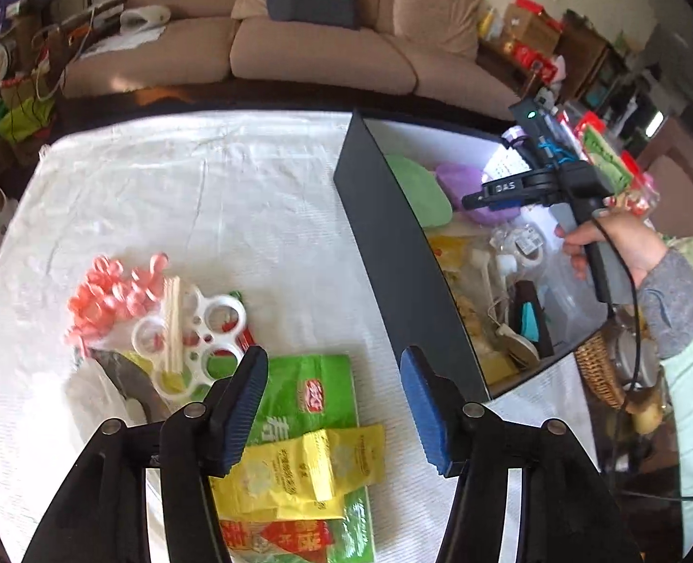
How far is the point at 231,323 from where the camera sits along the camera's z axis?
266 millimetres

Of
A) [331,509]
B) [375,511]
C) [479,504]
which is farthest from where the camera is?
[375,511]

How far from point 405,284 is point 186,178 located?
311 millimetres

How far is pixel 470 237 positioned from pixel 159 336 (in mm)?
391

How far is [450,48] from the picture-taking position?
3.569ft

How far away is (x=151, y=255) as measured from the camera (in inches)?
11.08

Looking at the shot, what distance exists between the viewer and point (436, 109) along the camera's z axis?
98.4 centimetres

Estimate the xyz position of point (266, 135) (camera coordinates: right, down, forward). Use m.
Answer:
(-0.123, -0.228, 0.415)

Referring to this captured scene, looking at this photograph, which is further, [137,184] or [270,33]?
[270,33]

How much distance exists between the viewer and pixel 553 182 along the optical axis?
0.227m

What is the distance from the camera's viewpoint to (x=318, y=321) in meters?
0.303

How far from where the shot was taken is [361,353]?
299 millimetres

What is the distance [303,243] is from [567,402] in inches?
17.46

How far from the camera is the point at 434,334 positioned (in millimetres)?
234

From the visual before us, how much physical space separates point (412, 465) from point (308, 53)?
102.9 centimetres

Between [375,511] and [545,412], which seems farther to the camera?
[545,412]

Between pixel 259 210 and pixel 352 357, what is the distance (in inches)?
8.07

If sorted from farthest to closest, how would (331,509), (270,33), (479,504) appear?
1. (270,33)
2. (331,509)
3. (479,504)

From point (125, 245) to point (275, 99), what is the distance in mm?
770

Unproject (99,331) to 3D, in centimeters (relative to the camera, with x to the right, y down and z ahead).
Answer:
(-24.1, 5.1, 21.6)

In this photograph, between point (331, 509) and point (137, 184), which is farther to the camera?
point (137, 184)

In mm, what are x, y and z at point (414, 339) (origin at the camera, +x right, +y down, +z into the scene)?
(62, 53, 263)

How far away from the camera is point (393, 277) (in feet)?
0.943
